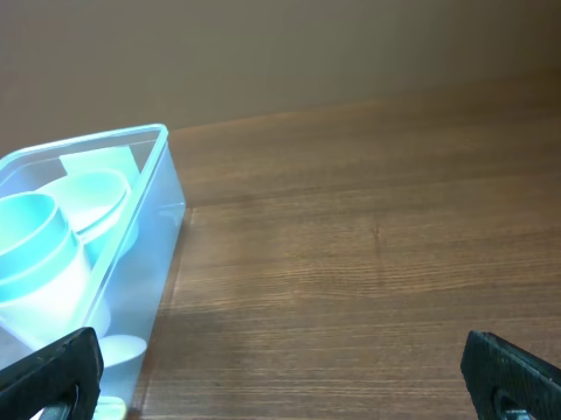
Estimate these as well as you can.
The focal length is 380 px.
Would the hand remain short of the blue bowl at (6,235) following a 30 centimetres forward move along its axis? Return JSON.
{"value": false}
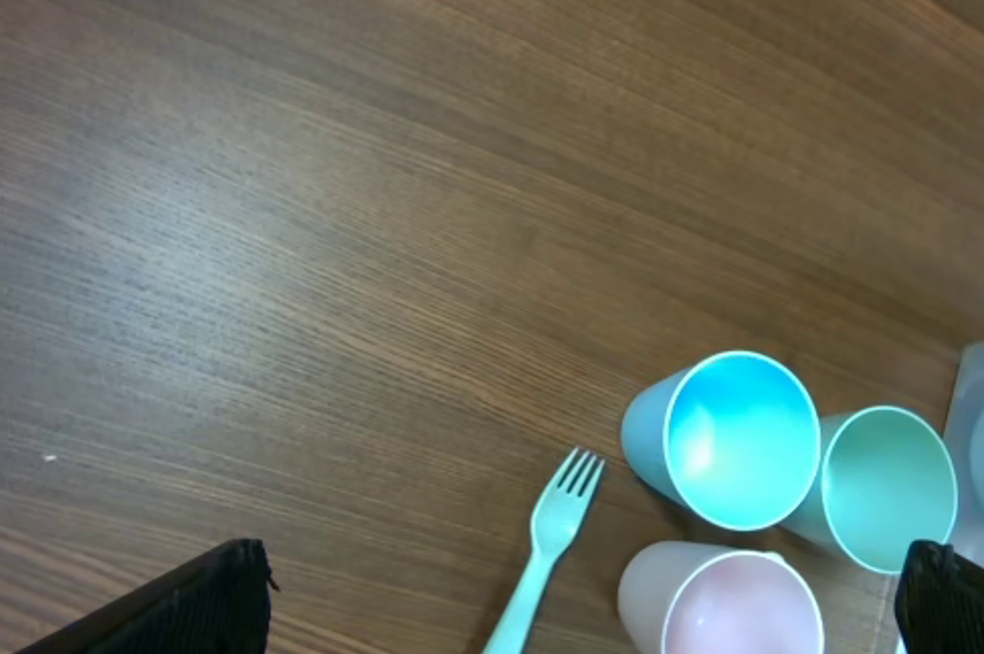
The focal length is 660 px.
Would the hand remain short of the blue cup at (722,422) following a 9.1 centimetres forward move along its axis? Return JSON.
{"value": true}
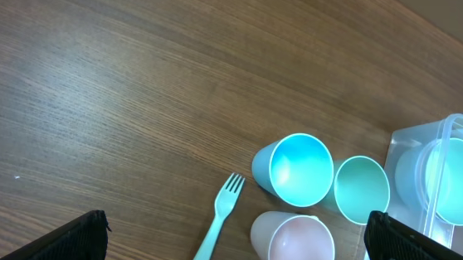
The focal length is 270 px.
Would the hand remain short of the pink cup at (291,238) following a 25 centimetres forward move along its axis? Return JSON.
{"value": false}
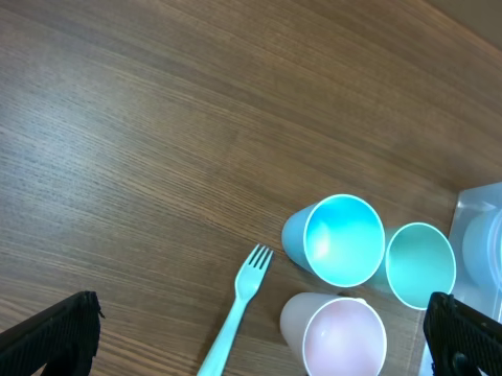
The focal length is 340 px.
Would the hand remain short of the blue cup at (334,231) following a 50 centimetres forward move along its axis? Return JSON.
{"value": false}
